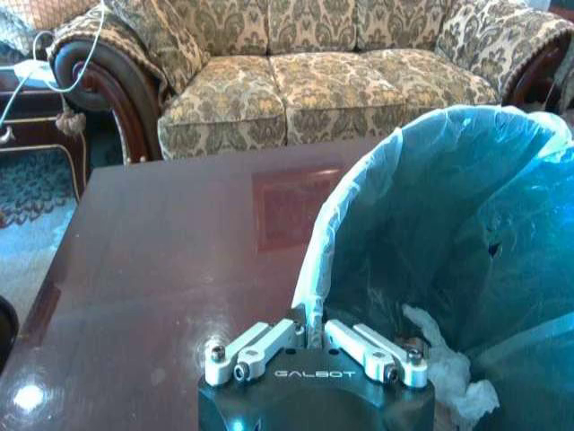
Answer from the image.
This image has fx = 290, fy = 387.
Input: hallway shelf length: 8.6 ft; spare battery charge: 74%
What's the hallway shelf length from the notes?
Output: 8.6 ft
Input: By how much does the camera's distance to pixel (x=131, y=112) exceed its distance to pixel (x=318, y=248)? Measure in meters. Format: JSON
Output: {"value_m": 0.932}
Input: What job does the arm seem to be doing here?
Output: Handling a lined trash bin, maybe changing the bag
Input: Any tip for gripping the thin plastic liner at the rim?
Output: Pinch gently, don't tear it
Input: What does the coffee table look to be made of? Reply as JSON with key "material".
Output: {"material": "wood"}
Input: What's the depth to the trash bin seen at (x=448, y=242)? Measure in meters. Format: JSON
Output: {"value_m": 0.325}
